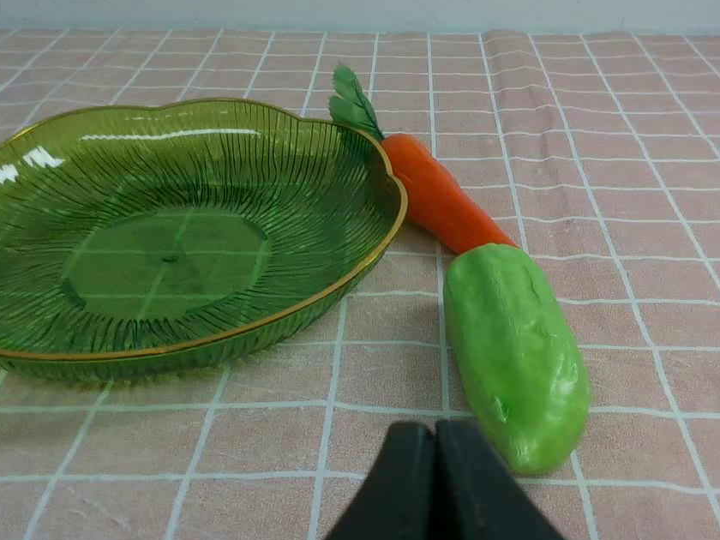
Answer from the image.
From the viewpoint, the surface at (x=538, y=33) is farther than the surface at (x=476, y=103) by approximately 5.4 in.
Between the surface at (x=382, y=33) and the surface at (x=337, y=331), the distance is 18.2 in.
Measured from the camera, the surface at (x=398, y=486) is 3.7 in away.
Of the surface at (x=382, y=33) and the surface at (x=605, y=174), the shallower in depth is the surface at (x=605, y=174).
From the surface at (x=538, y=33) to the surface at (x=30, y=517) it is 24.6 in.
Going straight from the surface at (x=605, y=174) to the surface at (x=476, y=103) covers 5.6 in.
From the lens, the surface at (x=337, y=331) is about 14.4 in away.
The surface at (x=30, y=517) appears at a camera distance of 11.1 in.
